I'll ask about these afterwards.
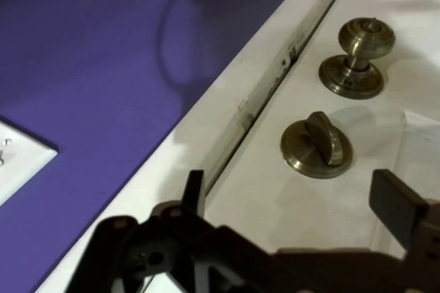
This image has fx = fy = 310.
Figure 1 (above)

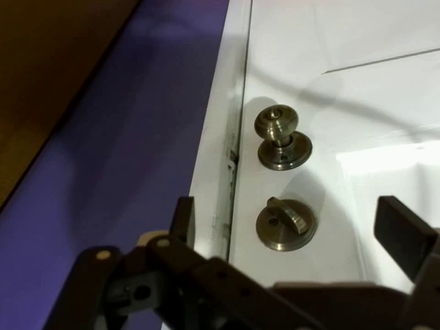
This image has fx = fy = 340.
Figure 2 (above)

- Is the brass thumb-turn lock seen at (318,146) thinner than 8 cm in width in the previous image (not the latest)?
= Yes.
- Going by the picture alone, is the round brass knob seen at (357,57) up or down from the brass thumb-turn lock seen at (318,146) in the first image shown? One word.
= up
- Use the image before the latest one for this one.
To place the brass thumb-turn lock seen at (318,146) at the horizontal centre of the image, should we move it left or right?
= left
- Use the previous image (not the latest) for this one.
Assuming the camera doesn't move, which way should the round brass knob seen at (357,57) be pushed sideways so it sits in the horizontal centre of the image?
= left
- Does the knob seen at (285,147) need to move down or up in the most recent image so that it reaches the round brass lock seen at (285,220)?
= down
